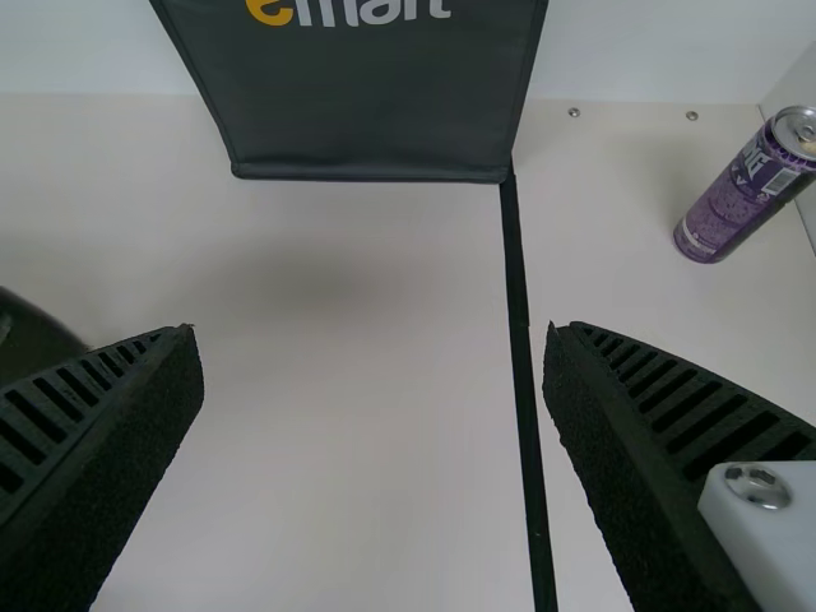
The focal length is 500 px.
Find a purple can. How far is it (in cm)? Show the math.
Pixel: (774, 166)
Edges: (731, 163), (778, 210)
Apparent span = sqrt((778 - 731)^2 + (210 - 163)^2) = 66 px
True span: about 5.4 cm
Depth = focal length * true span / apparent span = 500 * 5.4 / 66 = 40.9 cm
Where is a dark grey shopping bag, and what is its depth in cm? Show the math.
Pixel: (324, 89)
Edges: (200, 91), (525, 91)
Apparent span = 525 - 200 = 325 px
True span: about 28.7 cm
Depth = focal length * true span / apparent span = 500 * 28.7 / 325 = 44.2 cm
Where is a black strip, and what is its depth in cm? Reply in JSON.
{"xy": [514, 254], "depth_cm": 50.1}
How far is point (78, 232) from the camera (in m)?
0.502
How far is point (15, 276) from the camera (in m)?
0.481
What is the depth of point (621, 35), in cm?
51.8
